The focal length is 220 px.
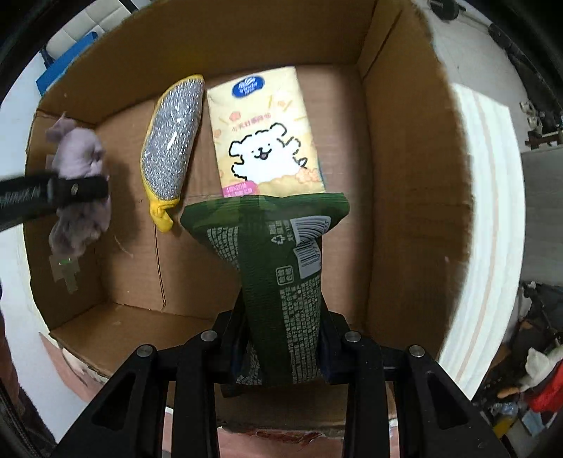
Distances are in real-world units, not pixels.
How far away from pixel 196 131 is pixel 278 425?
225 millimetres

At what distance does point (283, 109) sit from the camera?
11.1 cm

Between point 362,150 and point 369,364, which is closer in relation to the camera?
point 369,364

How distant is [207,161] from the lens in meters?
0.173

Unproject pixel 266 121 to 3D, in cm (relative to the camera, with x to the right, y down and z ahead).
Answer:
(-0.8, -6.8, 11.3)

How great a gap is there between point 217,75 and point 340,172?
0.468 ft

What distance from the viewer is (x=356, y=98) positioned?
0.474 ft

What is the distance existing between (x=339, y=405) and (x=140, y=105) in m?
0.314

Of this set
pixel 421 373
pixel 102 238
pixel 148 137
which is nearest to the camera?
pixel 421 373

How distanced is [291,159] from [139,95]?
18.9 cm

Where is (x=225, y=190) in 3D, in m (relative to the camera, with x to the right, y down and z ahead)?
(-0.033, -0.029, 0.125)

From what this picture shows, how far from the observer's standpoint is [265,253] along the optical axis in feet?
0.253

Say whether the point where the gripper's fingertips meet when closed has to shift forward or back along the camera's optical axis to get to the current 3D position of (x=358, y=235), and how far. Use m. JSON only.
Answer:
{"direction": "forward", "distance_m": 0.039}

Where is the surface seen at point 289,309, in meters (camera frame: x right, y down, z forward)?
(0.003, 0.027, 0.080)

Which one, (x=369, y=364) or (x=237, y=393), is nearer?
(x=369, y=364)

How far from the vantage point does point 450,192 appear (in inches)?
2.56

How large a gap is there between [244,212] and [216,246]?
17 mm

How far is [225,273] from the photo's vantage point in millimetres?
186

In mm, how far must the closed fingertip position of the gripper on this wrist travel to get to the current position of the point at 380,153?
117

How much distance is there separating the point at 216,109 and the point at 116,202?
16.8 cm

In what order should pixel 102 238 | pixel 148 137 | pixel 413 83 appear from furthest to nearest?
pixel 102 238 > pixel 148 137 > pixel 413 83

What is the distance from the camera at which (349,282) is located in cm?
17.3

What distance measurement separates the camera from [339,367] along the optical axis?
6.6 centimetres

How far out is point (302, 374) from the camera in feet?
0.282

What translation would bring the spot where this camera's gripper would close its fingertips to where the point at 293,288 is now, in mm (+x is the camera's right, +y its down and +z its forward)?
(4, -18, -50)

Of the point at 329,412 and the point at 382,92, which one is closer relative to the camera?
the point at 329,412

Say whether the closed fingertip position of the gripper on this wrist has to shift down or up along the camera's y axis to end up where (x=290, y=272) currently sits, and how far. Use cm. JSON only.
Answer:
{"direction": "up", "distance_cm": 2.5}
